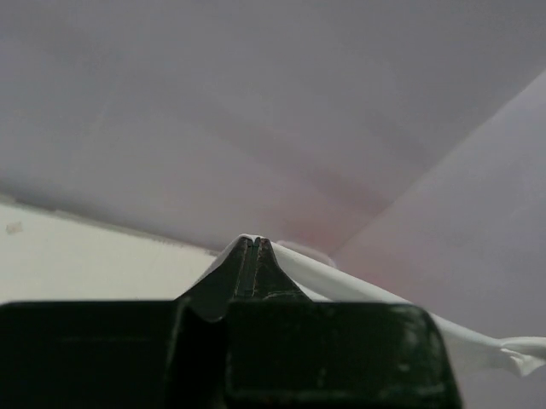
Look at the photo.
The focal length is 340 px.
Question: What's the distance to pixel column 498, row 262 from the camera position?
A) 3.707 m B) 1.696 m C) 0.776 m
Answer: C

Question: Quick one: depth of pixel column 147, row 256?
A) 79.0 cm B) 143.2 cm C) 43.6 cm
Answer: A

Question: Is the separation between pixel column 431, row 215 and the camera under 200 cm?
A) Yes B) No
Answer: A

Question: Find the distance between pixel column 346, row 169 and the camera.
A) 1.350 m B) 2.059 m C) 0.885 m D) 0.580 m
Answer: C

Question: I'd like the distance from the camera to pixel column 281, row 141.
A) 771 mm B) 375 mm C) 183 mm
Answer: A

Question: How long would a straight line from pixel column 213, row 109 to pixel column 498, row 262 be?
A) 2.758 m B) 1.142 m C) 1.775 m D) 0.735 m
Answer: D

